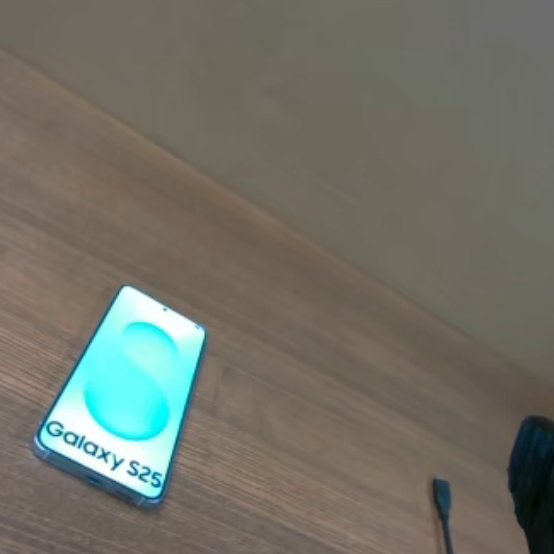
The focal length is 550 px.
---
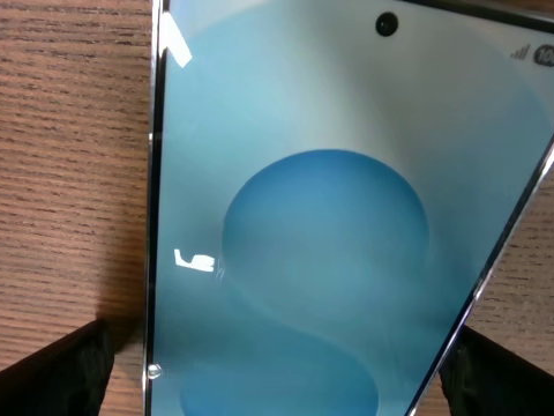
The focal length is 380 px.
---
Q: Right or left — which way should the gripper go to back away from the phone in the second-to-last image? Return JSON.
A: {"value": "right"}
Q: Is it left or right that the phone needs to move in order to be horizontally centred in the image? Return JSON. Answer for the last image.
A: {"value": "left"}
